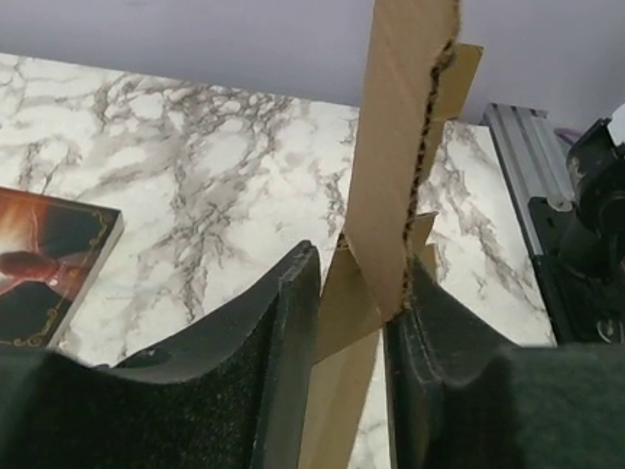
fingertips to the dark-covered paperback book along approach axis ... 15.7 cm
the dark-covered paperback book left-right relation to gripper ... left
